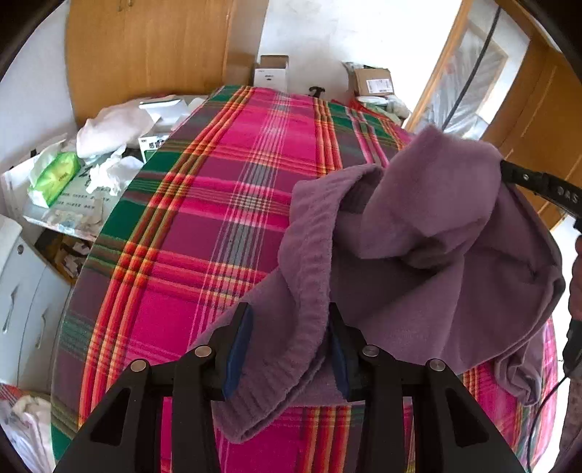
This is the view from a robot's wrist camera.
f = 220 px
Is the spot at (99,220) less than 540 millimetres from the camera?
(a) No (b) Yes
b
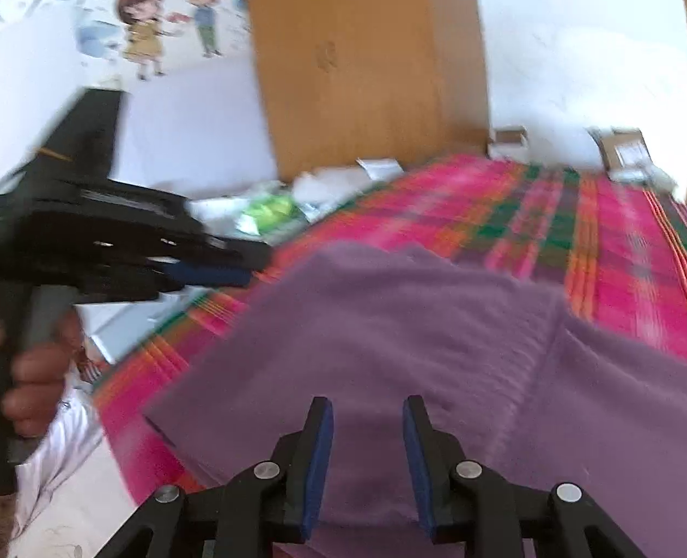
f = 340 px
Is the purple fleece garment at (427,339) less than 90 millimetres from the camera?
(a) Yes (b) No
b
